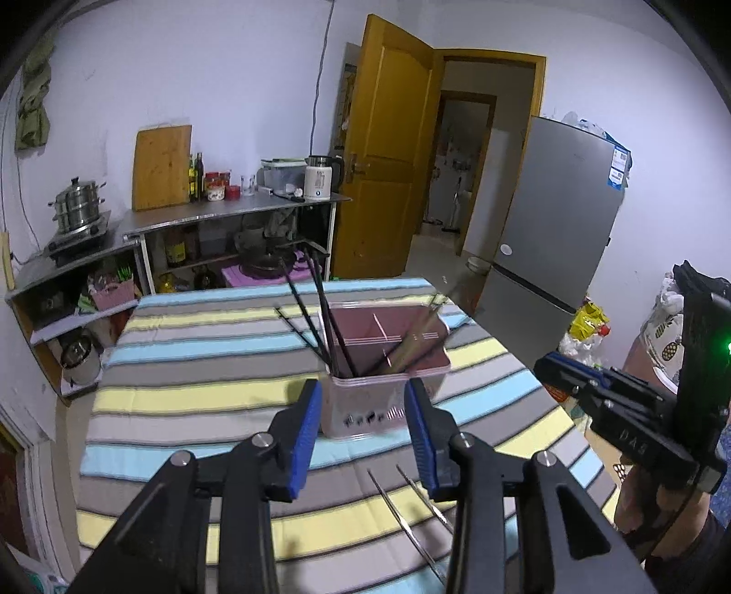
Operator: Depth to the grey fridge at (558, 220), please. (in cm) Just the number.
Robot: 93.7
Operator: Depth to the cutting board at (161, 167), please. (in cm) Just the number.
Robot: 101.1
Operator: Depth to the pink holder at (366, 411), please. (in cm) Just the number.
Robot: 31.3
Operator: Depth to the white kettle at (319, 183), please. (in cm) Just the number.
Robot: 131.4
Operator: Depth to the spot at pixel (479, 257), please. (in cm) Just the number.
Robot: 301.3
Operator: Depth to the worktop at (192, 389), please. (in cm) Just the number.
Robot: 34.0
